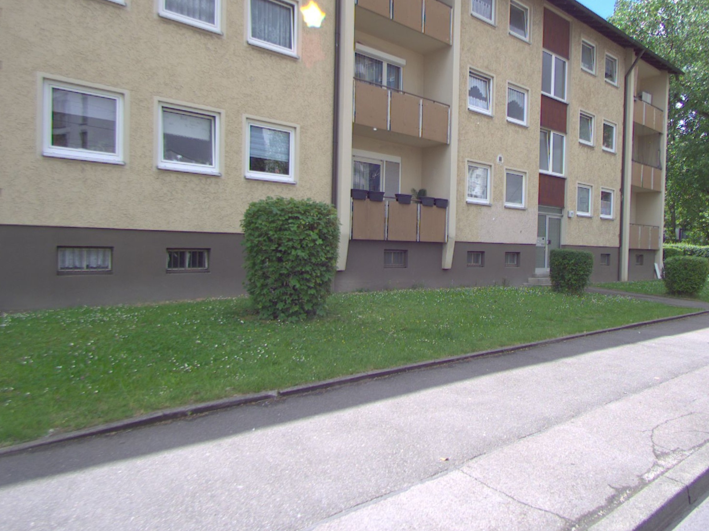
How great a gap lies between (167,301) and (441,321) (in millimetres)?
4906

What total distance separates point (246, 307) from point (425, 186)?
8143mm

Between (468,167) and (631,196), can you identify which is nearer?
(468,167)

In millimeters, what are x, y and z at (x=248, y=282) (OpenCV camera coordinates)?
(-1655, 248, 7663)

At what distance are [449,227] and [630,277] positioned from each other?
38.9 ft

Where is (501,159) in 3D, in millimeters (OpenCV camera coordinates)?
(4780, -3315, 15118)

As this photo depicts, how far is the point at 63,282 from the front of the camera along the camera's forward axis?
28.1 feet

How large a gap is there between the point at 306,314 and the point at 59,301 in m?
4.36

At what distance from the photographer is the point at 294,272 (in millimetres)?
7343

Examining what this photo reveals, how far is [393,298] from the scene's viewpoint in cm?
987

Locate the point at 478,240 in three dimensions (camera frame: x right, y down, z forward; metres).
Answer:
(3.88, -0.74, 14.68)

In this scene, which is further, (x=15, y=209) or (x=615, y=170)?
(x=615, y=170)

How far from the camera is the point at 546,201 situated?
1678 cm

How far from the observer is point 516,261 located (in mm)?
16060

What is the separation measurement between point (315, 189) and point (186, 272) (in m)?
3.41

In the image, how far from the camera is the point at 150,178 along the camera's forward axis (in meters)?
9.23

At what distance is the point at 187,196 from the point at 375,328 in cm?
495

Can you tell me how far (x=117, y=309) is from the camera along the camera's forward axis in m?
7.94

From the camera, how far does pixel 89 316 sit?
23.4ft

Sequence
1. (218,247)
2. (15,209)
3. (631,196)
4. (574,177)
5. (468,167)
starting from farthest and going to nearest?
1. (631,196)
2. (574,177)
3. (468,167)
4. (218,247)
5. (15,209)

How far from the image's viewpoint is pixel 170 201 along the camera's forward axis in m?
9.48

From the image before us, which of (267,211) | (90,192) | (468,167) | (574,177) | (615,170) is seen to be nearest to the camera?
(267,211)

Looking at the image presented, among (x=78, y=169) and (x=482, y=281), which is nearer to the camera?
(x=78, y=169)
